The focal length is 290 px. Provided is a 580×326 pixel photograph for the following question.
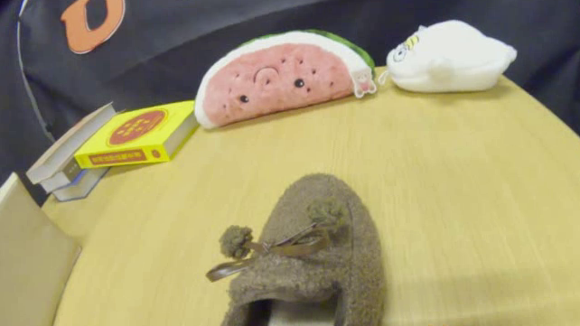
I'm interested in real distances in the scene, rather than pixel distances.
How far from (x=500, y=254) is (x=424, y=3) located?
2.255 ft

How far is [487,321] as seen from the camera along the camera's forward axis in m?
0.117

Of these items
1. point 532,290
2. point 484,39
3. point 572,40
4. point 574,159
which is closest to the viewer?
point 532,290

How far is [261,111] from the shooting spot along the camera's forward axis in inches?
18.45

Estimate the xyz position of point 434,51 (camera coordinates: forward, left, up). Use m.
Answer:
(0.345, -0.185, 0.190)

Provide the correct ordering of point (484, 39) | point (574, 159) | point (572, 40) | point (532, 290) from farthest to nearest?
point (572, 40)
point (484, 39)
point (574, 159)
point (532, 290)

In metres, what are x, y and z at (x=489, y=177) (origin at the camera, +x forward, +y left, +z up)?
(0.224, -0.182, -0.010)

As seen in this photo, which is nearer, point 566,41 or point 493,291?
point 493,291

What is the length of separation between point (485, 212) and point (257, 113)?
1.238 feet

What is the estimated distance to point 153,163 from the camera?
1.558 feet

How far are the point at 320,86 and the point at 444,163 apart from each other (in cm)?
24.1

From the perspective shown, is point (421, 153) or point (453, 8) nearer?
point (421, 153)

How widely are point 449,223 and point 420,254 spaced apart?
4.1 cm

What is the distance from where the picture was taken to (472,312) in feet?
0.415

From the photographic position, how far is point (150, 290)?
0.736 ft

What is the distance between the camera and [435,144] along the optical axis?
0.961 feet

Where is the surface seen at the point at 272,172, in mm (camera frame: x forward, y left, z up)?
(328, 20, -11)

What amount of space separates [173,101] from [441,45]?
2.472ft

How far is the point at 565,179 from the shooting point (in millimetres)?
189

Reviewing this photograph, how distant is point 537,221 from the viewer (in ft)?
0.538

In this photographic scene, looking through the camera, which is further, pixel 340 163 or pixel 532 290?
pixel 340 163

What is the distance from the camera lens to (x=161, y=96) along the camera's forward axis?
32.69 inches

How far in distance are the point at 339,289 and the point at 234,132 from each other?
37.1cm
